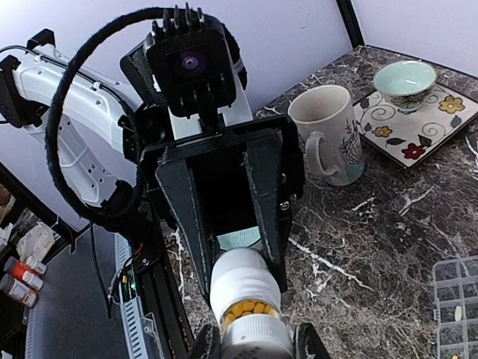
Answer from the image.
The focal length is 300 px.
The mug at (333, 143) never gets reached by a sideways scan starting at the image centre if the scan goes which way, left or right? left
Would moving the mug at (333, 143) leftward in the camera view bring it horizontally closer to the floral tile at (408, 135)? no
